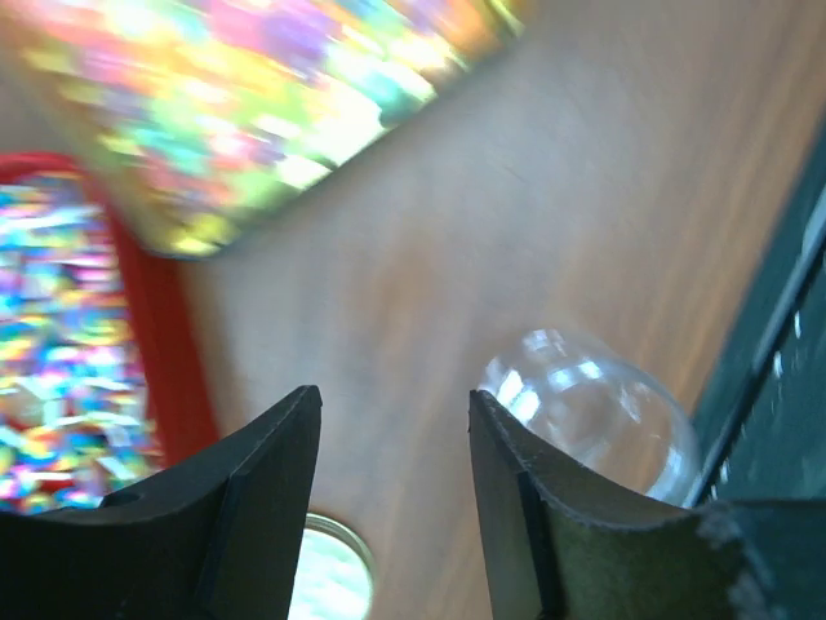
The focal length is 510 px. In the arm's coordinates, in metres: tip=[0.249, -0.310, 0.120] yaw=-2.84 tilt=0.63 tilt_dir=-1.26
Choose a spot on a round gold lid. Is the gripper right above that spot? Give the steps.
Round gold lid: at (331, 581)
Where the gripper would land: (402, 317)
Error right in the picture ~ -0.038 m
Error up in the picture ~ -0.146 m
Picture right, in the arm's axes = (cos(yaw), sin(yaw)) = (cos(-2.84), sin(-2.84)) = (-0.955, -0.297)
Picture up, in the arm's axes = (-sin(yaw), cos(yaw)) = (0.297, -0.955)
Move = error right * picture right + error up * picture up = -0.038 * (-0.955, -0.297) + (-0.146) * (0.297, -0.955) = (-0.007, 0.151) m
New position = tip + move = (0.249, -0.310) + (-0.007, 0.151) = (0.242, -0.159) m
Distance to move = sqrt((-0.007)**2 + 0.151**2) = 0.151 m
Lined up (within 0.02 m)? 0.151 >= 0.02, so no
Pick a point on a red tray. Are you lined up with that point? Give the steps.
Red tray: at (65, 362)
Where the gripper would land: (402, 317)
Error right in the picture ~ -0.160 m
Error up in the picture ~ -0.018 m
Picture right, in the arm's axes = (cos(yaw), sin(yaw)) = (cos(-2.84), sin(-2.84)) = (-0.955, -0.297)
Picture up, in the arm's axes = (-sin(yaw), cos(yaw)) = (0.297, -0.955)
Move = error right * picture right + error up * picture up = -0.160 * (-0.955, -0.297) + (-0.018) * (0.297, -0.955) = (0.147, 0.065) m
New position = tip + move = (0.249, -0.310) + (0.147, 0.065) = (0.396, -0.245) m
Distance to move = sqrt(0.147**2 + 0.065**2) = 0.161 m
Lined up (within 0.02 m)? 0.161 >= 0.02, so no
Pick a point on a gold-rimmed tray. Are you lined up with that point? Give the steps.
Gold-rimmed tray: at (284, 91)
Where the gripper would land: (402, 317)
Error right in the picture ~ -0.052 m
Error up in the picture ~ 0.104 m
Picture right, in the arm's axes = (cos(yaw), sin(yaw)) = (cos(-2.84), sin(-2.84)) = (-0.955, -0.297)
Picture up, in the arm's axes = (-sin(yaw), cos(yaw)) = (0.297, -0.955)
Move = error right * picture right + error up * picture up = -0.052 * (-0.955, -0.297) + 0.104 * (0.297, -0.955) = (0.081, -0.084) m
New position = tip + move = (0.249, -0.310) + (0.081, -0.084) = (0.330, -0.394) m
Distance to move = sqrt(0.081**2 + (-0.084)**2) = 0.117 m
Lined up (within 0.02 m)? 0.117 >= 0.02, so no
